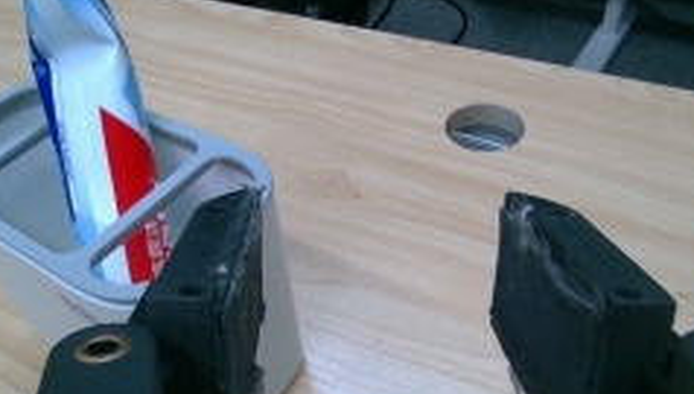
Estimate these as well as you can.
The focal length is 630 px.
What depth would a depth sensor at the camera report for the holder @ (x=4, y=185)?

Approx. 24.9 cm.

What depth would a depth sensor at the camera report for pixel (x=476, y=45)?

Approx. 168.1 cm.

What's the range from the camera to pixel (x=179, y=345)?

Approx. 7.4 cm.

